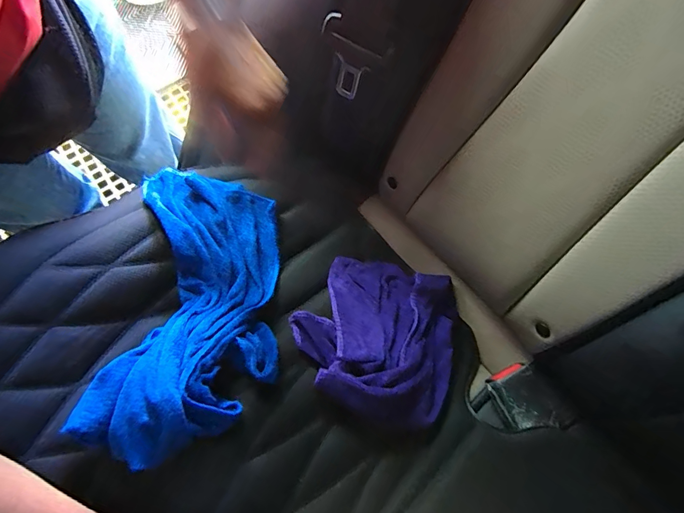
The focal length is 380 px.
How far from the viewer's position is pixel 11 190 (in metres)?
0.596

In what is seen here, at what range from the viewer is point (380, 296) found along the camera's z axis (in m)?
0.453

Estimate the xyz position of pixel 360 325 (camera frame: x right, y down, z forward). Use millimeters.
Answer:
(20, 76, 422)

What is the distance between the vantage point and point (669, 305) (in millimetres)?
295

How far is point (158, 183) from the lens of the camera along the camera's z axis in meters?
0.466

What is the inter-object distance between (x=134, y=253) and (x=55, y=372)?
13.6 cm

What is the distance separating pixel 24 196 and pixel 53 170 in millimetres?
80

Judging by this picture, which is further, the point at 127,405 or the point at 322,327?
the point at 322,327

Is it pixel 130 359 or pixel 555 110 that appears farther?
pixel 130 359

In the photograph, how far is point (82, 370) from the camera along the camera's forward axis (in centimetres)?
37.9

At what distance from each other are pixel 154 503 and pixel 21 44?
16.88 inches

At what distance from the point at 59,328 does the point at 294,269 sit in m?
0.255

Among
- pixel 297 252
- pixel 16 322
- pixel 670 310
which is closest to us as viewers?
pixel 670 310

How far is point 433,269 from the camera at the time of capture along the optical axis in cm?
49.6

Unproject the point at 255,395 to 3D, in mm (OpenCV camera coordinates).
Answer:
(-90, 146, 400)

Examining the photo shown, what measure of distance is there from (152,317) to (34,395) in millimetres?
118

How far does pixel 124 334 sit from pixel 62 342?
0.174 feet

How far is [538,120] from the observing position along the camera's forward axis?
0.332m

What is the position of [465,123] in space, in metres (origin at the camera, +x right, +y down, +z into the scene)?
(0.149, -0.160, 0.462)

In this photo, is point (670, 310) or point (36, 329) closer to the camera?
point (670, 310)

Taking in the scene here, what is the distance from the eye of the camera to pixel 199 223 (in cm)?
44.5

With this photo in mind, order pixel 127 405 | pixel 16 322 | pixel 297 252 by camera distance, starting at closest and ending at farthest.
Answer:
1. pixel 127 405
2. pixel 16 322
3. pixel 297 252

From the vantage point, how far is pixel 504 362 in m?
0.465
